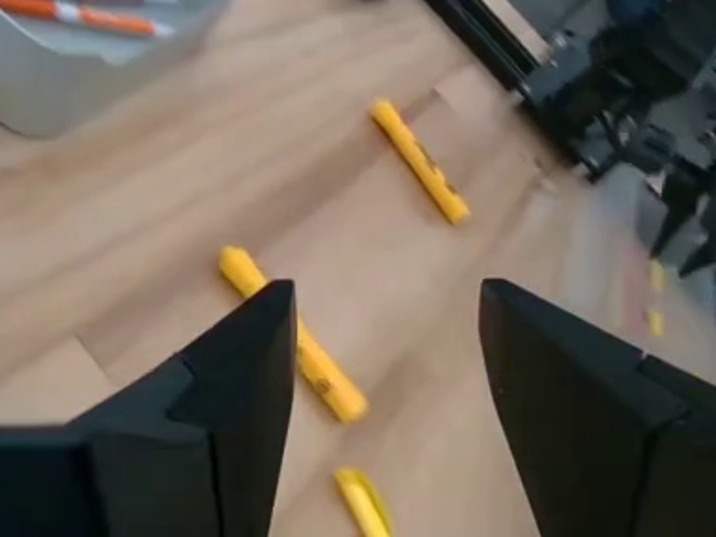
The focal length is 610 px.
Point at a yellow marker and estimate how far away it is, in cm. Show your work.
Pixel: (451, 203)
Endpoints: (375, 102), (463, 219)
Size in pixels = √((463 − 375)² + (219 − 102)²) = 146 px
Real size ≈ 12.2 cm
Depth = focal length × real size / size in pixels = 610 × 12.2 / 146 = 51.0 cm
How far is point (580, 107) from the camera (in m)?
0.648
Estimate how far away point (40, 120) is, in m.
0.327
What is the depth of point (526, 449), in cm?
8.7
